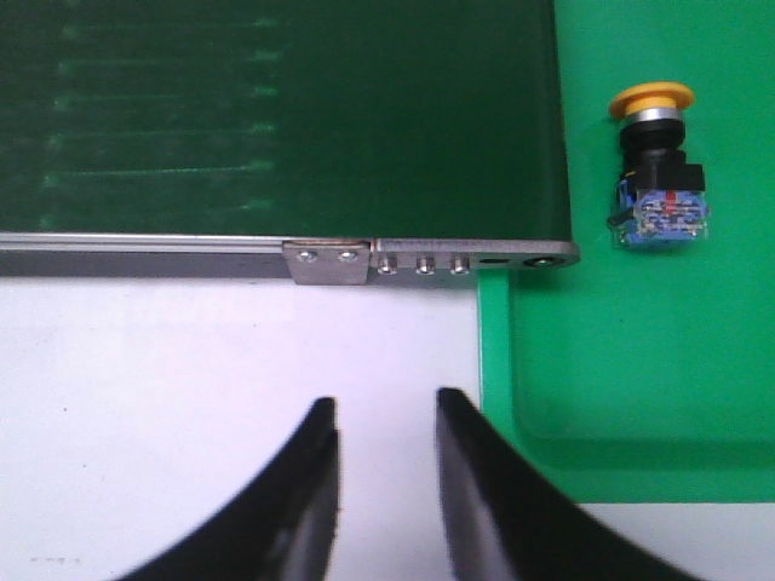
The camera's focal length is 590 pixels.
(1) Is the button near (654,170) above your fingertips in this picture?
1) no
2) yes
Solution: 2
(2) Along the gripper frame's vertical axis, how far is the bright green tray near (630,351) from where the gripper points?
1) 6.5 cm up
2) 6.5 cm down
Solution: 2
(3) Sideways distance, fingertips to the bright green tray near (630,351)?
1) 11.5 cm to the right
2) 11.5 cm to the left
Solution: 1
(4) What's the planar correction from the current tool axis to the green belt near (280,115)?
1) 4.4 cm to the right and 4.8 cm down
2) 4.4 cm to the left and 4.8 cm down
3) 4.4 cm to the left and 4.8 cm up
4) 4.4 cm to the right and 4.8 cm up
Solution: 3
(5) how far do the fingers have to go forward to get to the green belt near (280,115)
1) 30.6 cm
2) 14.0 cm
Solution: 2
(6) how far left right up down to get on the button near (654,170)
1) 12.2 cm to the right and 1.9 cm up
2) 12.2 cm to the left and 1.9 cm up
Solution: 1
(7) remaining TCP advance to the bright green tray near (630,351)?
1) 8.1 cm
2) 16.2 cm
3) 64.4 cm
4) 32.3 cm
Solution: 2
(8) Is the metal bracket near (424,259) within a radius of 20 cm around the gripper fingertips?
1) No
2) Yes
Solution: 2
